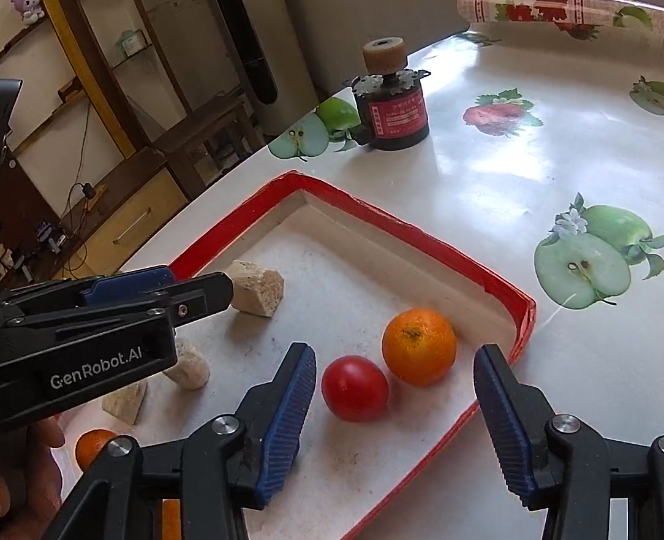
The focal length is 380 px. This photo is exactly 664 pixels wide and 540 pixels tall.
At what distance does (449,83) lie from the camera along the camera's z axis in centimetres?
35.9

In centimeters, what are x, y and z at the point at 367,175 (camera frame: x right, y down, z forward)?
(2.8, -7.6, 29.7)

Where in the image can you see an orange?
[419,346]

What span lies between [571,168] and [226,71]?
2.069 m

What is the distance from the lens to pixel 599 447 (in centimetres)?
5.9

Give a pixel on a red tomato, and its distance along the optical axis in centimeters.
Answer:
(355, 388), 15.4 centimeters

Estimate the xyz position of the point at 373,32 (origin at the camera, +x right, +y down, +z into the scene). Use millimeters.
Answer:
(156, -1090, 1487)

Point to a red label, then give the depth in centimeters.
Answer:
(393, 108), 27.8 centimeters

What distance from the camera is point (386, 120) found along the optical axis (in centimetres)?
28.7

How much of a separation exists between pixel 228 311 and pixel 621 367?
235mm

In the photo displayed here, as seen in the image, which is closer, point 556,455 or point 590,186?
point 556,455

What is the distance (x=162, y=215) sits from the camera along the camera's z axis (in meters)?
1.646

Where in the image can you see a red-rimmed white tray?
(413, 225)

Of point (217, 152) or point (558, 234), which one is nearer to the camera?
point (558, 234)

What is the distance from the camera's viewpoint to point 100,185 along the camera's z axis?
65.54 inches

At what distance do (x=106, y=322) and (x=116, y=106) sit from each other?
196.7 cm

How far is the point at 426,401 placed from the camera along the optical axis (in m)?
0.167

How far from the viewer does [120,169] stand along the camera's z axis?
5.652ft

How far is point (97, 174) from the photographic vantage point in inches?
67.15

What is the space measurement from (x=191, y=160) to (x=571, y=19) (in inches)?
53.42

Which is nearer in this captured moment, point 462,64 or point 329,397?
point 329,397
